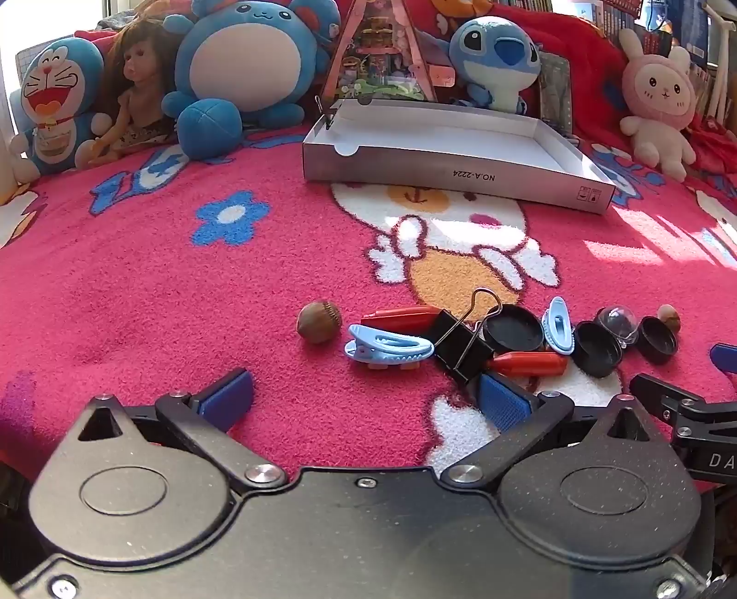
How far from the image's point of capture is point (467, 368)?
149 mm

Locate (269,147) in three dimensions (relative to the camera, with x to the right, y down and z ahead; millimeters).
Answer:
(-109, -161, 356)

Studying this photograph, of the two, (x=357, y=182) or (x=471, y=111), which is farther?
(x=471, y=111)

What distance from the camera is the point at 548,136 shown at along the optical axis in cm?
39.5

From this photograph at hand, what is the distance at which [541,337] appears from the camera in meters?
0.161

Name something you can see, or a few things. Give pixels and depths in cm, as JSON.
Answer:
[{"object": "black binder clip", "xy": [461, 346], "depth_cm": 15.3}, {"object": "brown nut", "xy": [319, 321], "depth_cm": 15.8}, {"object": "light blue clip", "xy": [389, 348], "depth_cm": 15.0}, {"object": "doll", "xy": [134, 92], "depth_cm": 36.5}]

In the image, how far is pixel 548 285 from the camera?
0.664 feet

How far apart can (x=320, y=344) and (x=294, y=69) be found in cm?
39.2

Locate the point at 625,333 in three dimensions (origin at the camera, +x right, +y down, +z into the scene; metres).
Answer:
(0.156, 0.026, 0.162)

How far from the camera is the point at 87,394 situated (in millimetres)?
129

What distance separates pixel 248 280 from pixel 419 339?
10.8 cm

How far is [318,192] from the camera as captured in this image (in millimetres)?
279

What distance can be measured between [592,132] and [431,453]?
65.6cm

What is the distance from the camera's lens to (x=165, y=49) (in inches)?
13.12

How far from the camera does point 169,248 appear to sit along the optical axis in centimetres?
22.0

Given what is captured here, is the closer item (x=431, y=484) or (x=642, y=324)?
(x=431, y=484)

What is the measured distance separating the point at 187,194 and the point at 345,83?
29.1cm

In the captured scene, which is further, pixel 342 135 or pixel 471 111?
pixel 471 111
